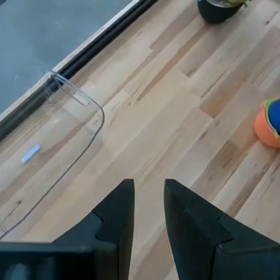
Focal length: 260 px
- left/right shift for the basket at (30, 160): 7.4 inches left
- the basket at (30, 160) forward separation from the gripper tips along the tool axis: 13.3 inches
